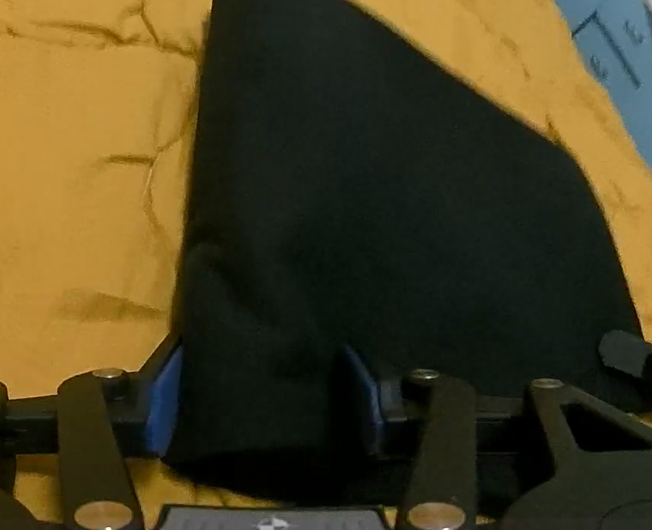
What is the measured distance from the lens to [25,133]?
16.4 cm

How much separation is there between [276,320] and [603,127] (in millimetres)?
522

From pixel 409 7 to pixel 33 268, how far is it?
344mm

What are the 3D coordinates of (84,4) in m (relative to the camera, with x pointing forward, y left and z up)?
(0.205, 0.100, 0.108)

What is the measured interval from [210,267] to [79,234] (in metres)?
0.042

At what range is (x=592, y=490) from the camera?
0.068 m

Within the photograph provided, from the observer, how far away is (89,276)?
159 mm

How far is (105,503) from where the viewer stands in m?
0.066

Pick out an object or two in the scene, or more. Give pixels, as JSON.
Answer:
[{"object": "pants", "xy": [390, 197]}]

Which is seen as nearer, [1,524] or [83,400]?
[1,524]

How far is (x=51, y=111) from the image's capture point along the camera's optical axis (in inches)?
6.88

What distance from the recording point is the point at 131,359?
156 mm

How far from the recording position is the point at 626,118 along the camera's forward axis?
157.2 cm

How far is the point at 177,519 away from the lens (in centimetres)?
6.5

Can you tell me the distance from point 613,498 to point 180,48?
0.231m

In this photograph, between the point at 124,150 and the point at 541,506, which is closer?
the point at 541,506

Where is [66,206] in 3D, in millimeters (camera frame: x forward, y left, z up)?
(163, 80, 18)

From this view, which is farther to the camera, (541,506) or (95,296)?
(95,296)
